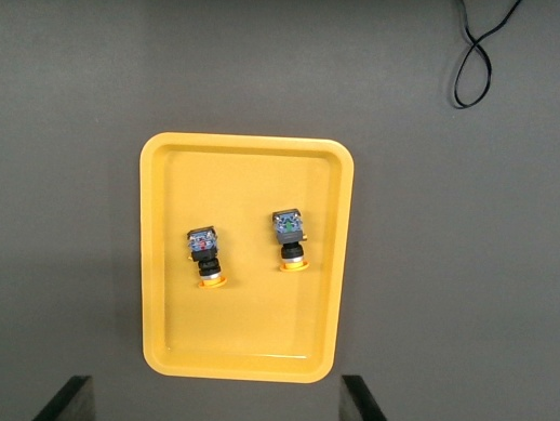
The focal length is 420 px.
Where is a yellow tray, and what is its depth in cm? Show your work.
Pixel: (266, 327)
Edge pixels: (236, 378), (248, 137)
Span in the image = √((248 - 236)² + (378 - 137)²) = 241 px
True span ≈ 33.2 cm
Depth = focal length · true span / span in the image = 420 · 33.2 / 241 = 57.9 cm
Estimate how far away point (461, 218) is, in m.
0.550
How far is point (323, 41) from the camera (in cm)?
50.5
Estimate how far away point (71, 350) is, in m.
0.620
